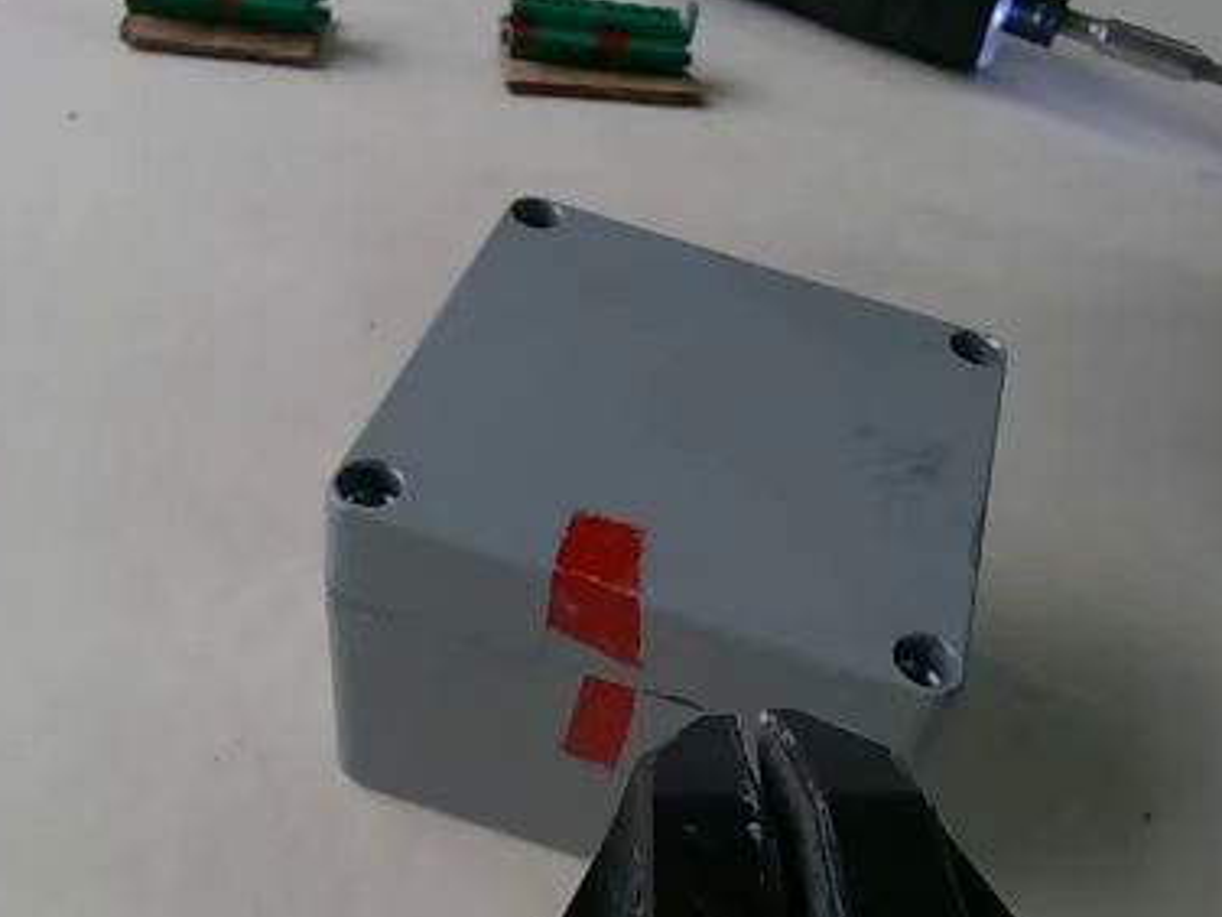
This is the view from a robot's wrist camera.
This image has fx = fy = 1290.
Q: How wide is the lid at 684,430, for grasping purposes? Tell me briefly.
A: I'd say 75 mm.
